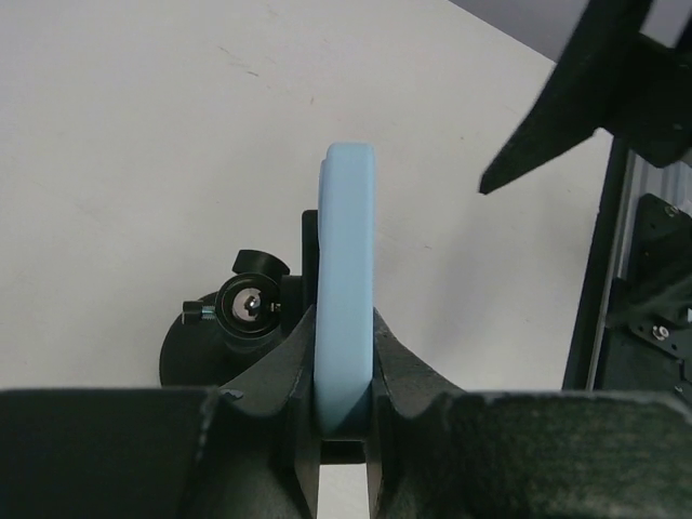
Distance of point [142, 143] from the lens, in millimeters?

about 381 millimeters

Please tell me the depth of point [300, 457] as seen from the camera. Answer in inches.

about 2.7 inches

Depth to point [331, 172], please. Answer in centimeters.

about 11.2 centimeters

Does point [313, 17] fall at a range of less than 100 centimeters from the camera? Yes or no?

yes

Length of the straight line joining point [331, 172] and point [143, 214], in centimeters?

about 29.8 centimeters

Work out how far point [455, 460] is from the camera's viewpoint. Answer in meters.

about 0.034 meters

